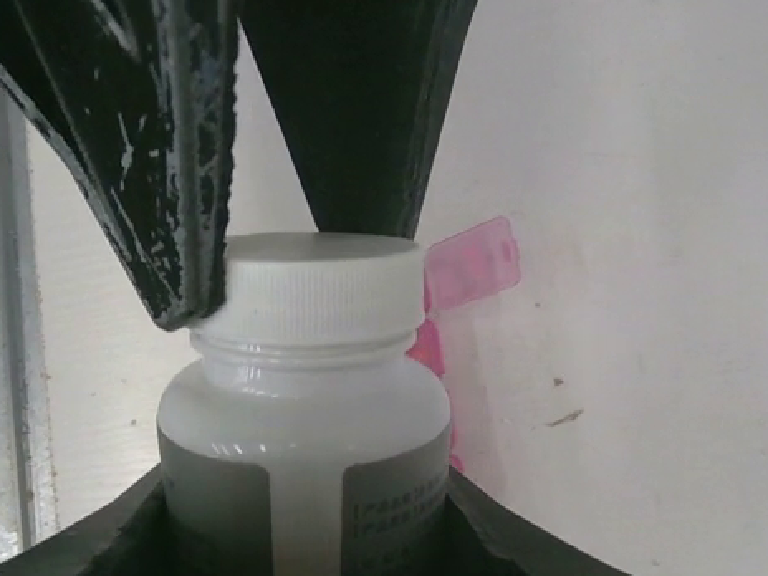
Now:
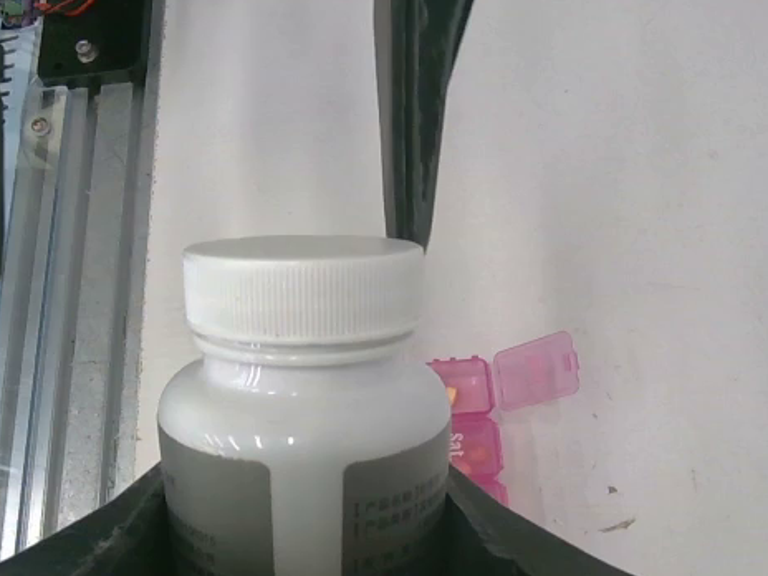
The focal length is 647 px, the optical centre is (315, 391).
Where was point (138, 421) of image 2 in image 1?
[45, 358]
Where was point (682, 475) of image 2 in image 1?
[629, 360]
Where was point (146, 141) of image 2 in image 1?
hidden
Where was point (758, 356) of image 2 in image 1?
[703, 226]
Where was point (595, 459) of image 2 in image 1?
[539, 351]
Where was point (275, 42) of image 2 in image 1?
out of view
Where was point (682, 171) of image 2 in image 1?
[621, 22]
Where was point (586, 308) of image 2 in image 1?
[524, 188]
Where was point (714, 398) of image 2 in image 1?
[659, 275]
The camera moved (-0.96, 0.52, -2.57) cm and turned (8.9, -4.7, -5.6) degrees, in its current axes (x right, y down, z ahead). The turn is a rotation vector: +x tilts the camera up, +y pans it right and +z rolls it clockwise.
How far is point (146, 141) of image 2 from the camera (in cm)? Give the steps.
Match in image 1: hidden, so can't triangulate
Depth by eye ≈ 38.6 cm
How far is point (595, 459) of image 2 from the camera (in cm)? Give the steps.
Match in image 1: (539, 351)
Lens distortion: small
Corrected for the turn = (539, 351) rotated by (-8.9, 4.7, 5.6) degrees = (600, 478)
Disparity in y = 478 − 459 = 19 px
Pixels from centre = 478 − 391 = 87 px
Depth = (focal length × move down − pixels from centre × move ahead) ÷ disparity = (647 × 0.52 − 87 × (-2.57)) ÷ 19 = (336.44 − (-223.59)) ÷ 19 = 560.03 ÷ 19 = 29.5 cm
